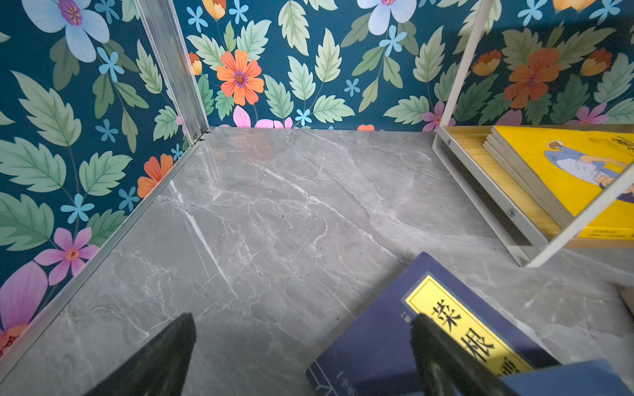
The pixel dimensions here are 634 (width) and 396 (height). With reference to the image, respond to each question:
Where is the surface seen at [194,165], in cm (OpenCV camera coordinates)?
(-16.8, -5.0, 33.8)

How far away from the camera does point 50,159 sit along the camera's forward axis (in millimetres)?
241

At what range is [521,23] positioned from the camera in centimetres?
32.4

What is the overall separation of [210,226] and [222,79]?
0.296 meters

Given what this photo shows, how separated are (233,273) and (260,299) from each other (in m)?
0.036

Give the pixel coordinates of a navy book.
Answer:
(377, 342)

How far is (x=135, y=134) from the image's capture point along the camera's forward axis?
34.5cm

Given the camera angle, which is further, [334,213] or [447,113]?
[447,113]

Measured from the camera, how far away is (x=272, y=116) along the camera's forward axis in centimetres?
44.7

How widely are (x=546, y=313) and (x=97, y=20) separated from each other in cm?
55.4

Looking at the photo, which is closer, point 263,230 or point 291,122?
point 263,230

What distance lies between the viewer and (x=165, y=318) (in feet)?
0.593

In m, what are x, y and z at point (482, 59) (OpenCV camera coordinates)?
(0.285, -0.212, 0.354)

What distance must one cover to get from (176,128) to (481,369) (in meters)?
0.509

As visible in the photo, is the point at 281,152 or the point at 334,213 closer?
the point at 334,213

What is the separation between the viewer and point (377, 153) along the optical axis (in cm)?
34.7

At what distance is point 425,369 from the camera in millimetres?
84

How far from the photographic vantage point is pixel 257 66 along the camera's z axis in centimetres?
39.6
